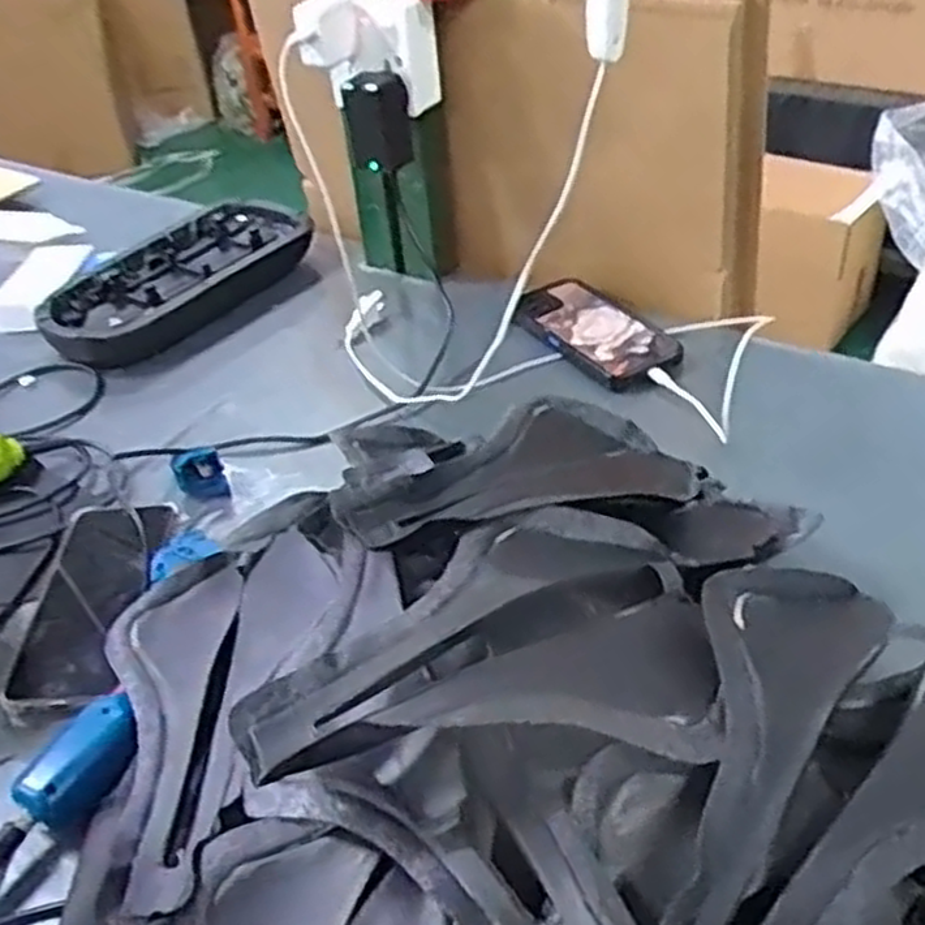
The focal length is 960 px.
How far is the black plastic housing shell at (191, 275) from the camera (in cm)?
94.9
